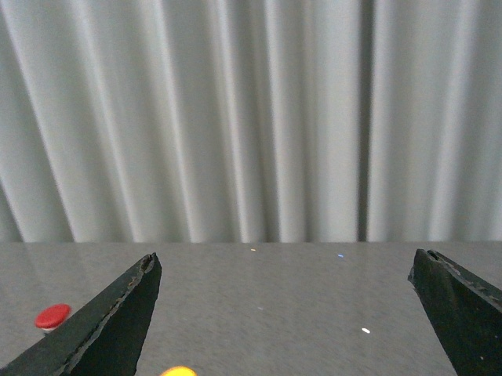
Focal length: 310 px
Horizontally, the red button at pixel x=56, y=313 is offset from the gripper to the left.
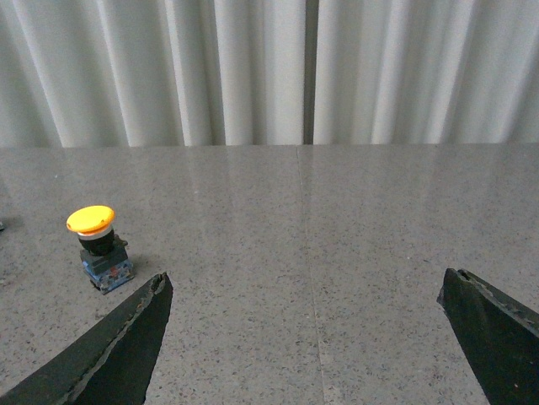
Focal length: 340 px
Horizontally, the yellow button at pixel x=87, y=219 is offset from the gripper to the left.
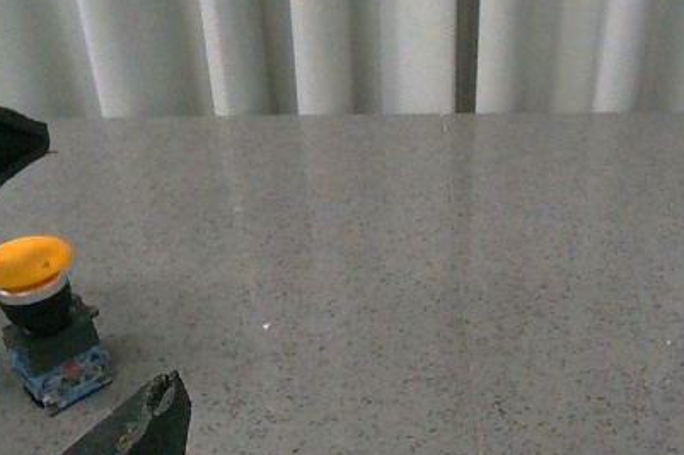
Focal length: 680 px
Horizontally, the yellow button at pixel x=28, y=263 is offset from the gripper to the left.
